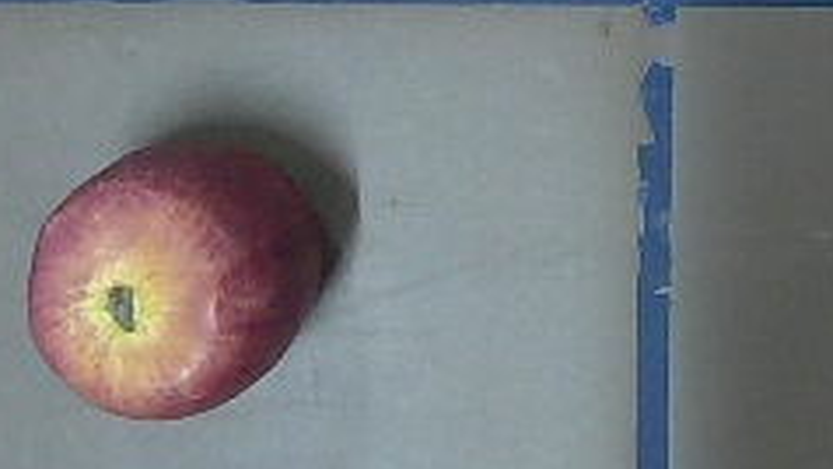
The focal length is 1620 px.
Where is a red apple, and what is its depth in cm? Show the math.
Location: (180, 271)
Opposite edges: (68, 383), (281, 170)
Apparent span = sqrt((281 - 68)^2 + (383 - 170)^2) = 301 px
True span: about 8.1 cm
Depth = focal length * true span / apparent span = 1620 * 8.1 / 301 = 43.6 cm
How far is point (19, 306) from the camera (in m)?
0.492
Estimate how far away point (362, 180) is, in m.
0.486
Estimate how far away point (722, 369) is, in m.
0.494
